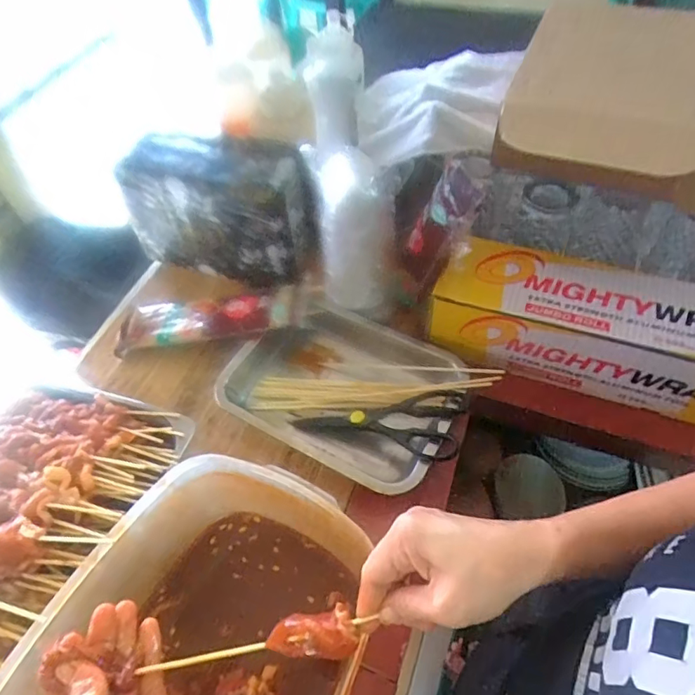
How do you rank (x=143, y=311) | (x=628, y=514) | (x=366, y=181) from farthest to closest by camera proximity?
(x=143, y=311)
(x=366, y=181)
(x=628, y=514)

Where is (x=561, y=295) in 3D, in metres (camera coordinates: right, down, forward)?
(0.230, -0.056, 0.539)

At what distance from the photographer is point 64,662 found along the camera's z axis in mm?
308

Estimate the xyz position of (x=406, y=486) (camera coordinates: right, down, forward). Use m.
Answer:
(0.059, 0.139, 0.503)

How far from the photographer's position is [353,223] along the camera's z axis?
0.518 meters

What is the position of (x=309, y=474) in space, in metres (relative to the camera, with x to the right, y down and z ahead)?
(-0.041, 0.139, 0.548)

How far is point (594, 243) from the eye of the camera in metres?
0.581

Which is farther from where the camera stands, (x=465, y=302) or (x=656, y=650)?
(x=465, y=302)

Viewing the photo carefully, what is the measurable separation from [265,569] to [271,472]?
0.123 m

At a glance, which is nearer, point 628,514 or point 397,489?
point 628,514

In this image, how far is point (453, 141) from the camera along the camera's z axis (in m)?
0.596

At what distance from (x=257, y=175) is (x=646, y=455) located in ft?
1.833

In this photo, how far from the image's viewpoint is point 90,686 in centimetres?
30.0

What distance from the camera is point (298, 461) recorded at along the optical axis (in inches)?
21.89

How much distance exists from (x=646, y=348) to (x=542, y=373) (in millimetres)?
116

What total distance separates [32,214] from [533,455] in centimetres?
133.4

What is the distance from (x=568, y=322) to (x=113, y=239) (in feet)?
3.302

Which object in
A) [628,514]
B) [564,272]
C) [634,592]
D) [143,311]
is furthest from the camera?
[143,311]

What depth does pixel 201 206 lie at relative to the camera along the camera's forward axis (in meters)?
0.630

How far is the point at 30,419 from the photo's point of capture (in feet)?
1.724

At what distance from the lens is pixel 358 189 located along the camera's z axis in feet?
1.649

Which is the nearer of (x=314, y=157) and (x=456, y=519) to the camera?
(x=456, y=519)

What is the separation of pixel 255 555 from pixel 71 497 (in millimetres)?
176
